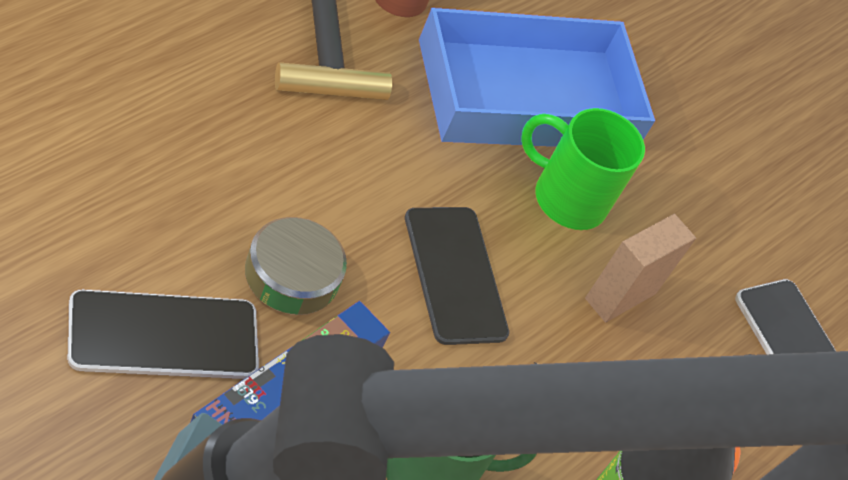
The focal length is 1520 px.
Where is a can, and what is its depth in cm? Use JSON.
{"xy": [295, 265], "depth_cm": 130.5}
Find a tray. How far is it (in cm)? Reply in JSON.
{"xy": [526, 74], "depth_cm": 156.4}
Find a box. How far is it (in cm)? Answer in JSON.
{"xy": [640, 267], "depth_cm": 134.0}
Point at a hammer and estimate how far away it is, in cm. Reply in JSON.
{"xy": [331, 64], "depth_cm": 146.6}
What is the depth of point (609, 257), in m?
1.457
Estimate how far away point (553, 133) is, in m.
1.502
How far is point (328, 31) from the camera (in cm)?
149.0
